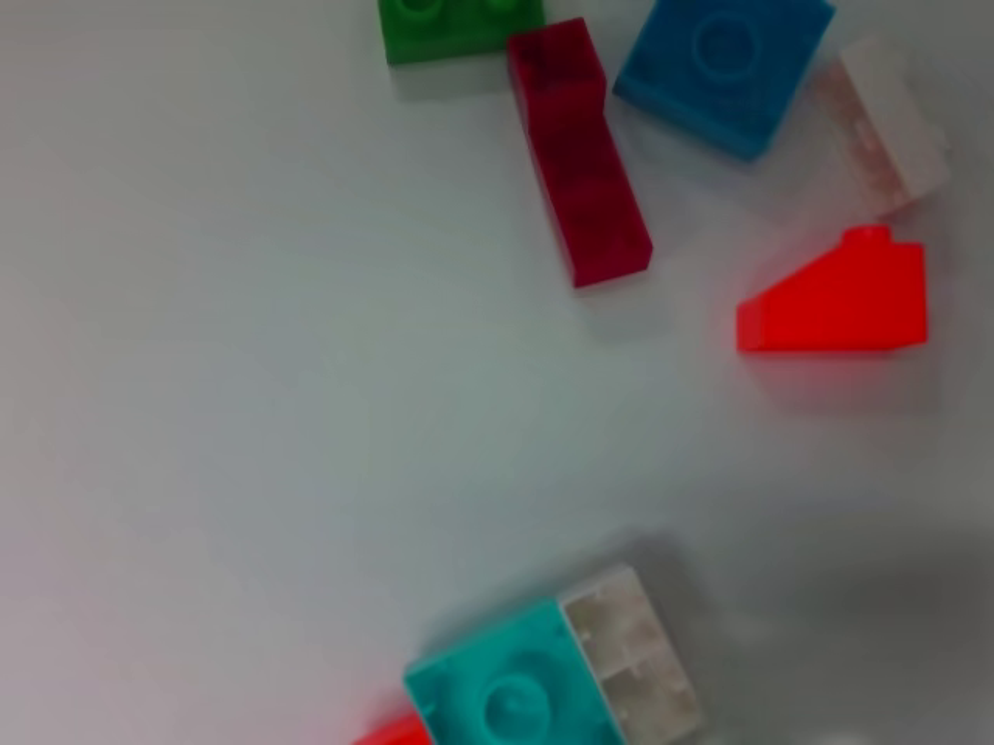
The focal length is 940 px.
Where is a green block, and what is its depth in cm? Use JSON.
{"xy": [423, 30], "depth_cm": 18.2}
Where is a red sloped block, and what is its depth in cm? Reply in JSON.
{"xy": [858, 298], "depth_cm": 17.9}
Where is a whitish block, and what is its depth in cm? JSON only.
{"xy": [629, 652], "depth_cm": 17.7}
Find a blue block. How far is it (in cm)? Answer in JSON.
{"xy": [513, 686], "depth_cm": 17.2}
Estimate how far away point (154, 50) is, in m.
0.187
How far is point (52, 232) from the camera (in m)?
0.183
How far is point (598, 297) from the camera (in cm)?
18.9
